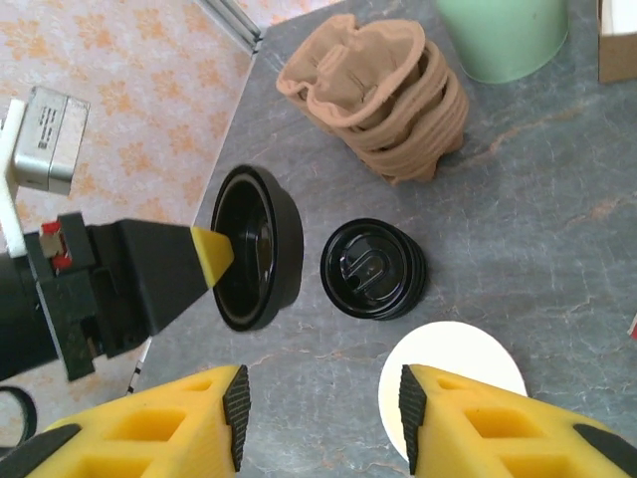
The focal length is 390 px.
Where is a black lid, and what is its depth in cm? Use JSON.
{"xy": [372, 266], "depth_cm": 36.0}
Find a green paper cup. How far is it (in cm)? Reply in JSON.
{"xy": [505, 39], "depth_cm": 35.2}
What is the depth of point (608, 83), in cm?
34.0
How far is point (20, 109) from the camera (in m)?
0.176
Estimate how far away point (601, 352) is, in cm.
27.9
